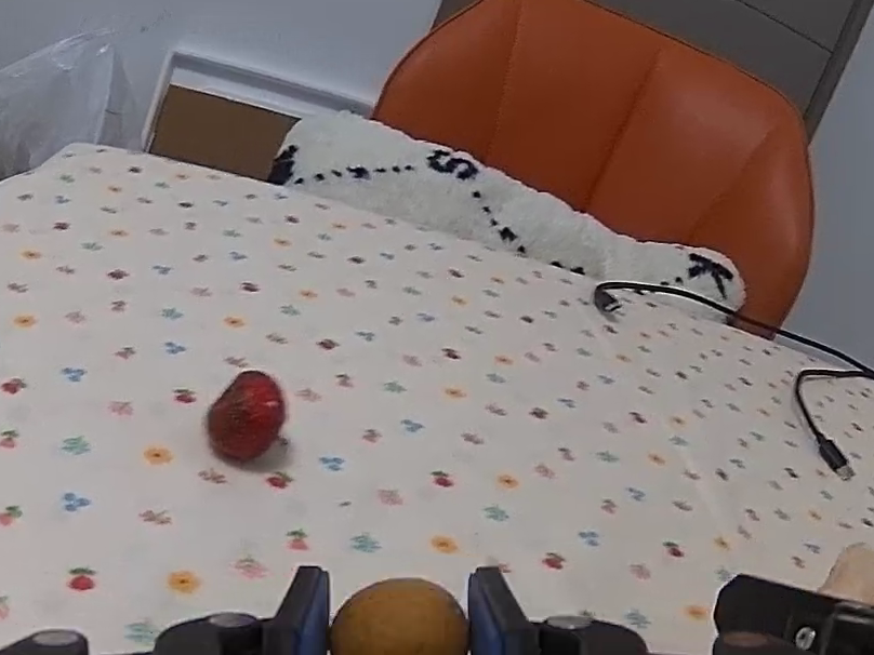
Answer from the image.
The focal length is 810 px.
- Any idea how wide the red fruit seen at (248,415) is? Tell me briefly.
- Roughly 0.029 meters.
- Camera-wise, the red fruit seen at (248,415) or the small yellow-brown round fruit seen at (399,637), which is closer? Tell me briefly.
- the small yellow-brown round fruit
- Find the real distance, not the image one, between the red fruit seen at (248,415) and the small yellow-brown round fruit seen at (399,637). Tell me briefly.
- It's about 0.110 meters.
